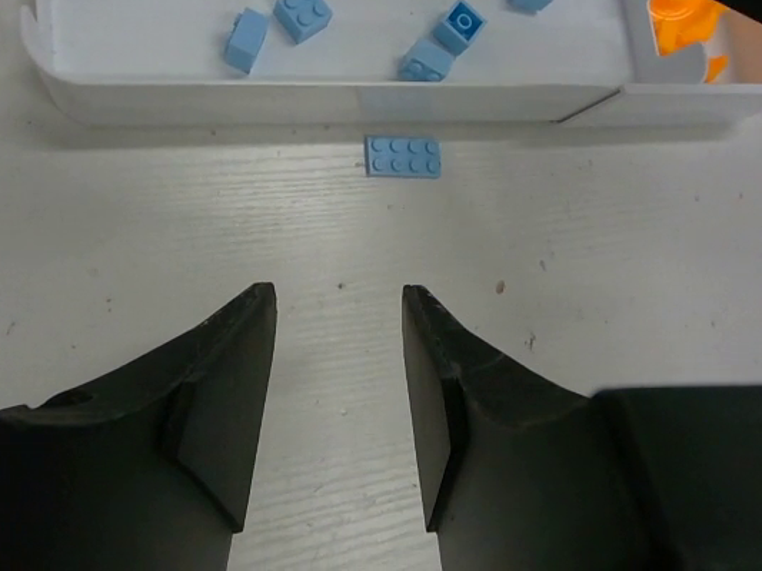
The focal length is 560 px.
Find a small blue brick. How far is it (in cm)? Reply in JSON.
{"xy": [391, 156], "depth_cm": 22.4}
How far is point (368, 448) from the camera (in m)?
0.206
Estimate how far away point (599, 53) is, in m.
0.268
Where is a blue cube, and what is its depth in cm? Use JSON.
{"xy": [461, 26], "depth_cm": 22.9}
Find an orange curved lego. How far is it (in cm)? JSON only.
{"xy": [684, 16], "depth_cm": 27.6}
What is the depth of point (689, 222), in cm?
27.8
